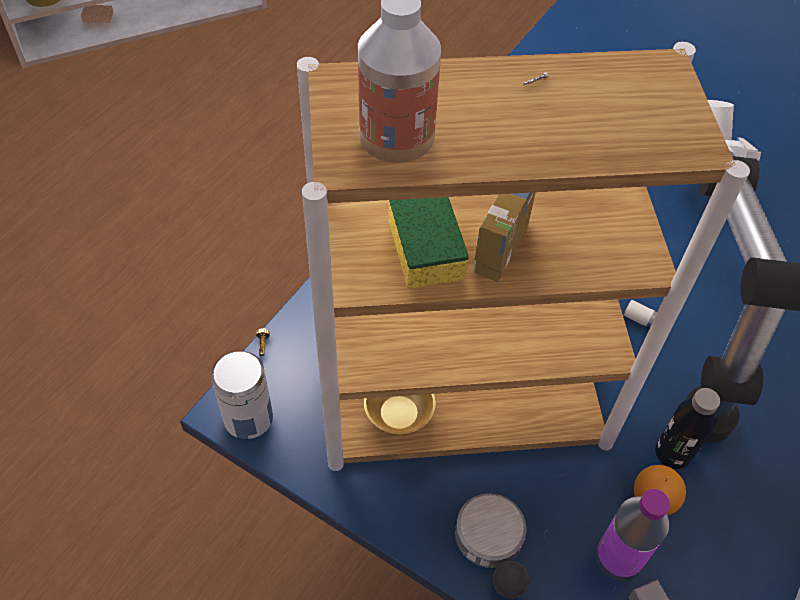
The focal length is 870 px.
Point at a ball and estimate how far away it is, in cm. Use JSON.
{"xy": [510, 579], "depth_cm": 101.9}
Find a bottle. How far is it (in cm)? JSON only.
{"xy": [398, 84], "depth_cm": 67.1}
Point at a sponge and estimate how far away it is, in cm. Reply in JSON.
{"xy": [428, 241], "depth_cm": 85.9}
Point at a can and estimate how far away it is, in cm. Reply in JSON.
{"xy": [242, 394], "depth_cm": 106.4}
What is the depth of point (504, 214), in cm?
83.8
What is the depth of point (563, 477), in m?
1.140
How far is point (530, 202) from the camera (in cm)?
87.9
